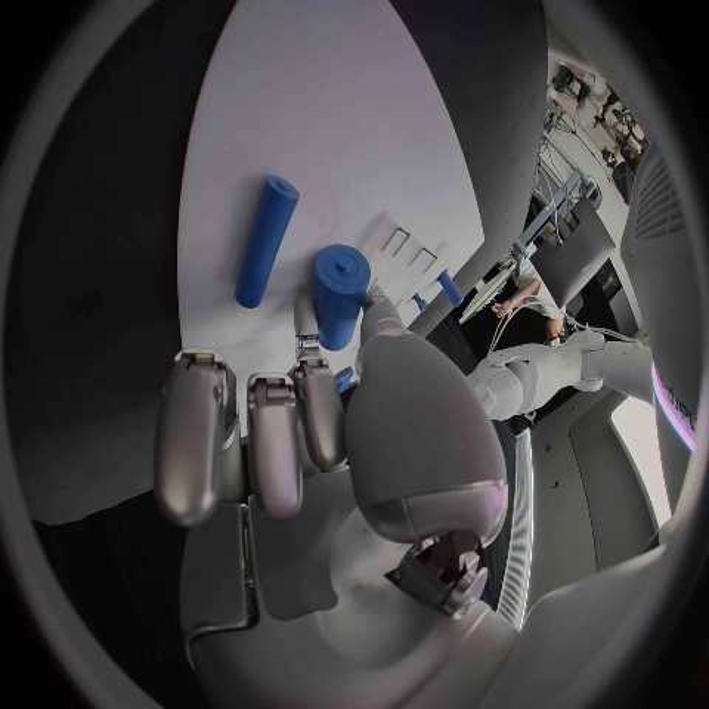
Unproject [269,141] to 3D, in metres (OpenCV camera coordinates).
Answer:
(-0.029, -0.061, 0.052)

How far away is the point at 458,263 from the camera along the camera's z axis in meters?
0.28

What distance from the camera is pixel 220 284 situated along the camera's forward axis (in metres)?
0.08

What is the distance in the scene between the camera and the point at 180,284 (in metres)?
0.07

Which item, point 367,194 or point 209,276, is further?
point 367,194

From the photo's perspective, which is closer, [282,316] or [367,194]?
[367,194]

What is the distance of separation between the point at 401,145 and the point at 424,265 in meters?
0.10

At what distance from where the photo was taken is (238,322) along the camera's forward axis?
110 millimetres

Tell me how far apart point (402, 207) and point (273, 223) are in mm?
96

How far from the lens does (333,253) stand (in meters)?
0.11

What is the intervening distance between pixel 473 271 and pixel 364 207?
0.43 m

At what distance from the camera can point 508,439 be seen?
7.103 ft

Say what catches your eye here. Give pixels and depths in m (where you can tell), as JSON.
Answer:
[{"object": "longer blue rod", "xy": [266, 241], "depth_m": 0.067}, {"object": "short blue peg", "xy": [340, 291]}]

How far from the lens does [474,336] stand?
7.636 feet

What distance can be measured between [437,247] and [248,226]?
7.66 inches

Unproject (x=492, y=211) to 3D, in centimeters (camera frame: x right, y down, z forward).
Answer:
(21.4, -16.9, 22.1)

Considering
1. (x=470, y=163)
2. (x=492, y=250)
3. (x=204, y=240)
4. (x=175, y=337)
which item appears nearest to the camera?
(x=204, y=240)

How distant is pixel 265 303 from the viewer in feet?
0.37
